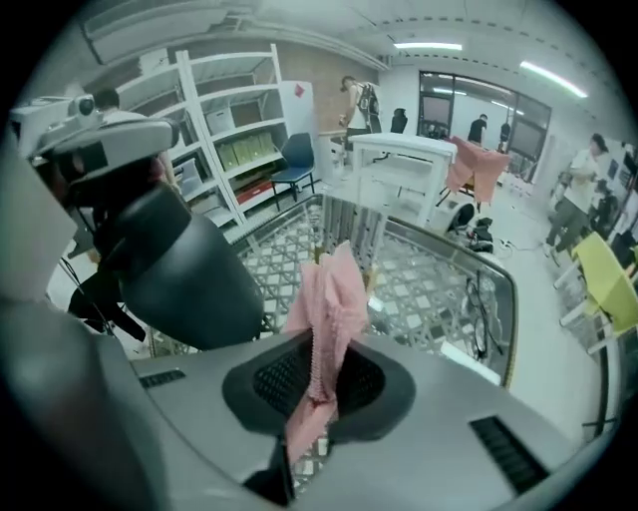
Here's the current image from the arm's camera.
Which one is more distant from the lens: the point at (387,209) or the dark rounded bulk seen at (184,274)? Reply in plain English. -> Between the point at (387,209) and the dark rounded bulk seen at (184,274), the greater distance from the camera belongs to the point at (387,209).
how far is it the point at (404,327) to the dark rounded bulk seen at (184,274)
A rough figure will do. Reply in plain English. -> As the crow flies, the point at (404,327) to the dark rounded bulk seen at (184,274) is 28cm.
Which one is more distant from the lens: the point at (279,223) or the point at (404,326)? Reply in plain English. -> When the point at (279,223) and the point at (404,326) are compared by camera distance, the farther is the point at (279,223).
